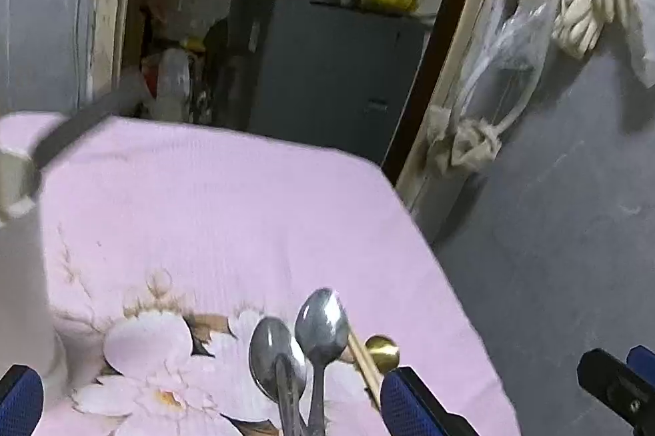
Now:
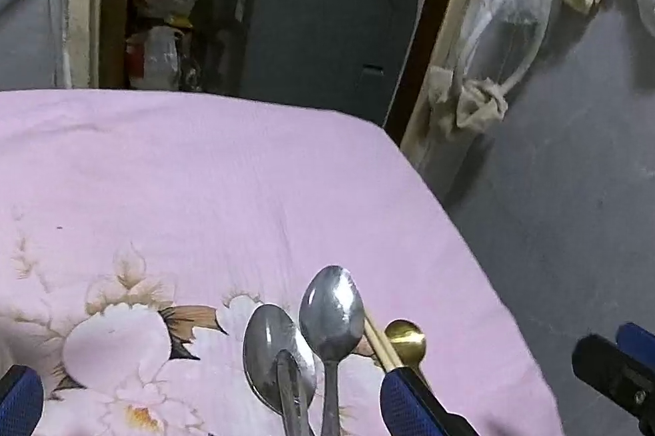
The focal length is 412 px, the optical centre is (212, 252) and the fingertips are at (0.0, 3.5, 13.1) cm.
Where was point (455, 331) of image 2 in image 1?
[429, 346]
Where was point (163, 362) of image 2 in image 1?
[186, 357]
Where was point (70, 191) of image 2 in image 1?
[104, 213]
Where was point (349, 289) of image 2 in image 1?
[337, 307]
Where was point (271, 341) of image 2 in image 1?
[272, 346]
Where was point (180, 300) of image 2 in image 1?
[200, 309]
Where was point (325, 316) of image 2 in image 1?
[316, 328]
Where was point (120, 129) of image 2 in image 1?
[145, 159]
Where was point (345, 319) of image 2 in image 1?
[332, 332]
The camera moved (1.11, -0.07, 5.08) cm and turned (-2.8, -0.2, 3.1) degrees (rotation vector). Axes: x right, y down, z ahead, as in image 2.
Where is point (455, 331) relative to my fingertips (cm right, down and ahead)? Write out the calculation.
In image 1: (429, 346)
Lens distortion: too large to triangulate
Estimated depth ≈ 22.6 cm
Right of the camera ≈ 15.5 cm
Down from the camera ≈ 5.0 cm
From the fingertips = (right, down, depth) - fingertips = (15.5, 5.0, 22.6) - (0.0, 3.5, 13.1) = (15.5, 1.5, 9.5) cm
Between the fingers? no
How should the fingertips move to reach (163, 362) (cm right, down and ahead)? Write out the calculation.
In image 1: (186, 357)
Lens distortion: small
Corrected for the turn = (186, 357) rotated by (2.8, 0.2, -3.1) degrees = (193, 337)
Parallax in x = 193 - 163 = 30 px
Pixels from centre = 193 - 212 = -19 px
Depth = (focal length · move right - pixels from centre · move ahead) / parallax = (412 · 1.11 - (-19) · 5.08) / 30 = (457.32 - (-96.52)) / 30 = 553.84 / 30 = 18.5 cm
Right of the camera ≈ -2.3 cm
Down from the camera ≈ 5.1 cm
From the fingertips = (right, down, depth) - fingertips = (-2.3, 5.1, 18.5) - (0.0, 3.5, 13.1) = (-2.3, 1.6, 5.4) cm
Between the fingers? no
